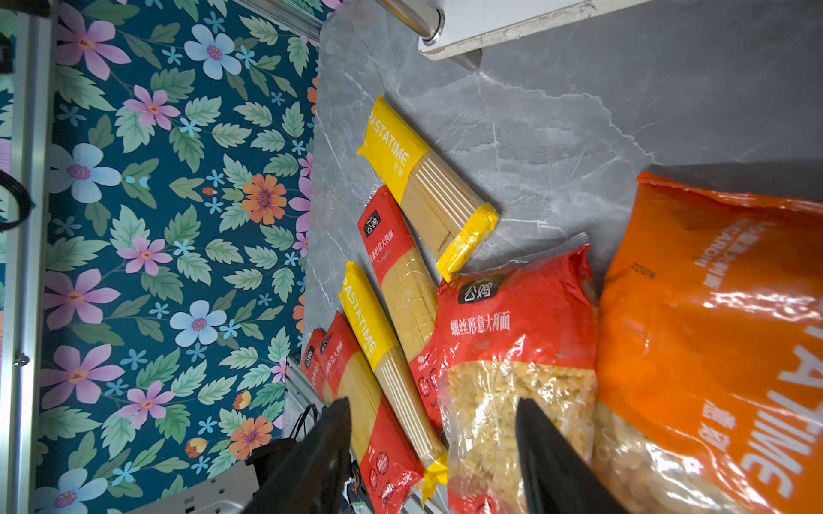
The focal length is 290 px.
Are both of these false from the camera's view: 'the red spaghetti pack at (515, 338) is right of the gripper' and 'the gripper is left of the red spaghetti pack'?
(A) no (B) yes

A

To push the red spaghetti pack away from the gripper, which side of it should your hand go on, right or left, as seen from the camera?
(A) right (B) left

B

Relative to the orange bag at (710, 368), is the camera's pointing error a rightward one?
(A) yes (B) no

B

